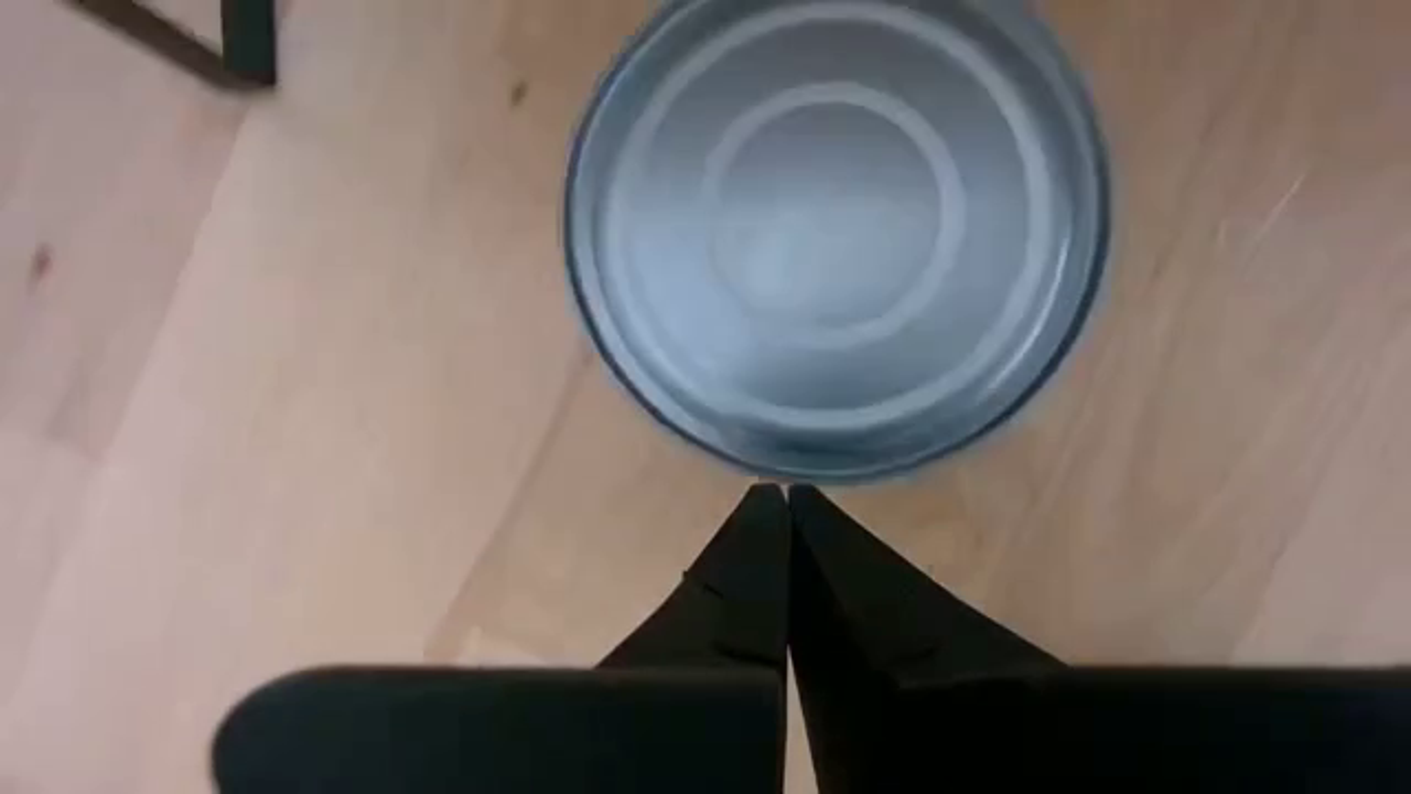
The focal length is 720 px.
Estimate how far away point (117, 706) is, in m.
0.165
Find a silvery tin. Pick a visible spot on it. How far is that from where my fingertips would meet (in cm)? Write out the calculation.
Where the fingertips would meet: at (777, 528), depth ≈ 11.0 cm
Silvery tin: at (836, 230), depth ≈ 13.4 cm
Ahead = object depth - fingertip depth = 13.4 - 11.0 = 2.4 cm
Right of the fingertips ≈ 1.3 cm
Down from the fingertips ≈ -5.2 cm
Distance = √(ahead² + right² + down²) = √(2.4² + 1.3² + (-5.2)²) = 5.9 cm
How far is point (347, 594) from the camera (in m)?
0.159
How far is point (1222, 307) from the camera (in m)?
0.141
